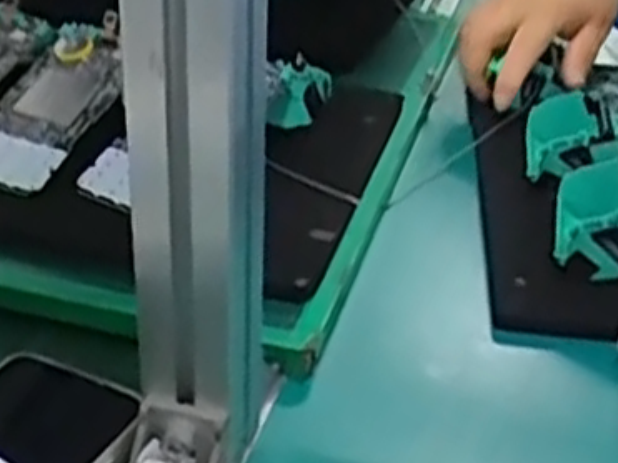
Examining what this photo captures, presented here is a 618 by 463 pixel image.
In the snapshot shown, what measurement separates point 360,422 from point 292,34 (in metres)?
0.396

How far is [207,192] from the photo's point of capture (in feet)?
1.243

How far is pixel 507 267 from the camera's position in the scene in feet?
1.865

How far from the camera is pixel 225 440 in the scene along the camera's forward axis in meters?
0.429

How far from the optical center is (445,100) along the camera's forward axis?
29.14 inches

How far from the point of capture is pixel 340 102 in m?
0.678

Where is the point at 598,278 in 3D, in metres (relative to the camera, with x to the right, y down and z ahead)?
(0.151, 0.025, 0.566)

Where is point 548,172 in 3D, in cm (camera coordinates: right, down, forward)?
(13.9, -3.4, 62.7)

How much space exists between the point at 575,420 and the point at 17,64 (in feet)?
1.301

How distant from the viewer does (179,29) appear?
34.8 centimetres

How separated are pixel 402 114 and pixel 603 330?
8.30 inches

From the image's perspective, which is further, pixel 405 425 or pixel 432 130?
pixel 432 130

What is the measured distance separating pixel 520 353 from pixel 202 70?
10.22 inches

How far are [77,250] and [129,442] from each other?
151mm

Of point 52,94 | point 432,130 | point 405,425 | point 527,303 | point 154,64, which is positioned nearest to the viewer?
point 154,64

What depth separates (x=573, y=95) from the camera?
2.198 feet

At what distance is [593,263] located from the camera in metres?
0.563

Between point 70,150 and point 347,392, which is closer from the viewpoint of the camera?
point 347,392

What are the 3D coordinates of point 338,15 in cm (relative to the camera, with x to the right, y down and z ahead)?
(2.3, -16.3, 80.6)

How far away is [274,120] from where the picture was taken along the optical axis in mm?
643

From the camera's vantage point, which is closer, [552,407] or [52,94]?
[552,407]

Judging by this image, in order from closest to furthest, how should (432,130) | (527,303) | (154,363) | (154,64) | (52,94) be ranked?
(154,64)
(154,363)
(527,303)
(52,94)
(432,130)

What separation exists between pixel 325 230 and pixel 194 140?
0.695 feet
